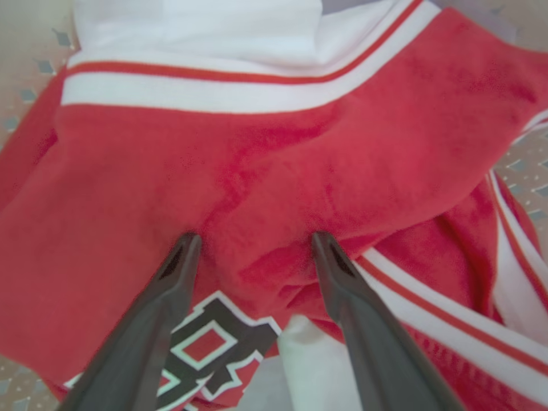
Compute the depth of the point at (x=7, y=393) in camera coordinates. A rough figure will do. Tell me briefly. -> Roughly 11 cm.
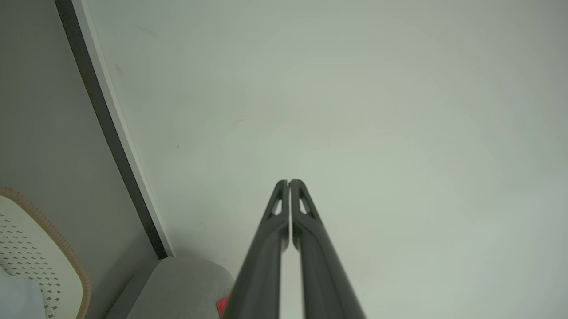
Compute the depth of the point at (x=521, y=60) in camera coordinates. A rough figure will do. Tell me briefly. -> Roughly 47 cm.
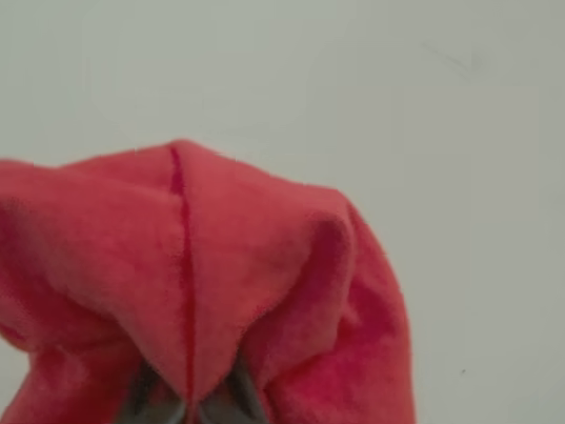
Compute the depth of the point at (x=262, y=34) in camera coordinates. A rough figure will do. Tell me briefly. -> Roughly 40 cm.
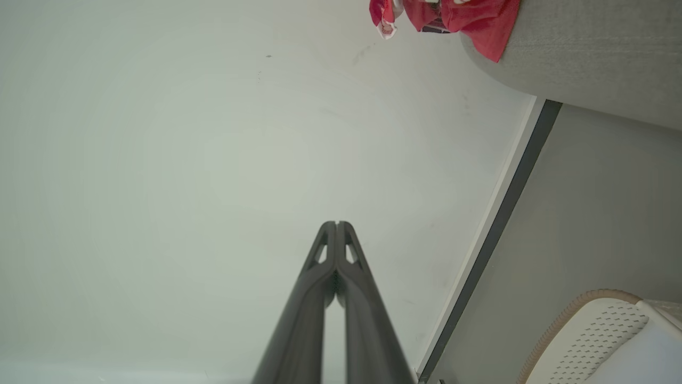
Compute the depth of the point at (x=62, y=327) in camera coordinates. A rough figure will do. Tell me briefly. -> Roughly 76 cm.
